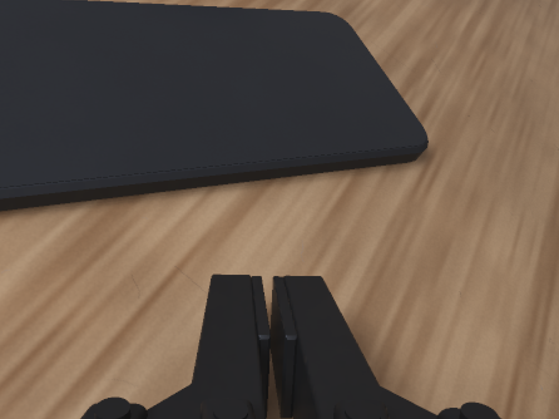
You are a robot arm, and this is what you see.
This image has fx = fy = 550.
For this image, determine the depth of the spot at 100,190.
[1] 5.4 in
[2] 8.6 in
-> 1
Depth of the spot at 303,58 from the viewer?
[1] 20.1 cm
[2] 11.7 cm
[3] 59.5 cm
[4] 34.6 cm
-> 1
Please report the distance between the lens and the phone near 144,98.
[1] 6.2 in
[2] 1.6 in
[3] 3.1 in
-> 1
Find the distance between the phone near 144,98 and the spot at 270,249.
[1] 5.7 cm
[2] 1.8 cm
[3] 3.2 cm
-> 1
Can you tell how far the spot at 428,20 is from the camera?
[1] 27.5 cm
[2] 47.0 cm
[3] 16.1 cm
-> 1
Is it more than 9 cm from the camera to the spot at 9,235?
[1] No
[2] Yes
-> 2
